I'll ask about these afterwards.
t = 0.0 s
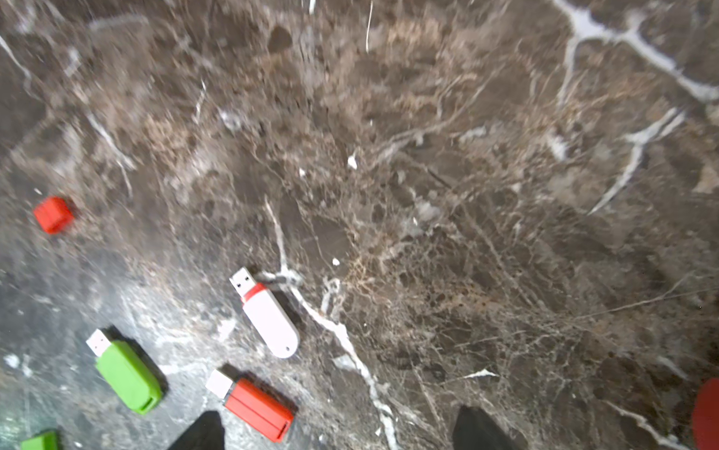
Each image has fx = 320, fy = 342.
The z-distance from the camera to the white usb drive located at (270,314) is 18 centimetres.
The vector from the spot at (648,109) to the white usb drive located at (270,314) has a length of 24 centimetres.
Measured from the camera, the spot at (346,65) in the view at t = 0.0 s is 20 centimetres away.
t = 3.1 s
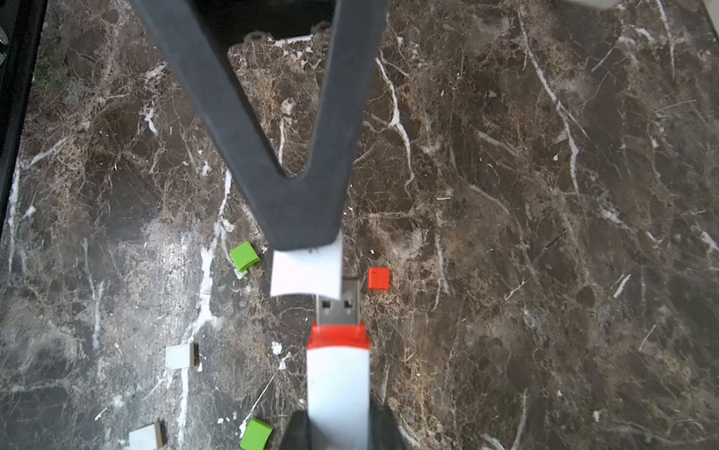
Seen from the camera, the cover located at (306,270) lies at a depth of 8 centimetres.
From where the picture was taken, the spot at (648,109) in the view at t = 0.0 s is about 19 centimetres away.
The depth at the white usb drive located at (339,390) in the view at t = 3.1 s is 9 centimetres.
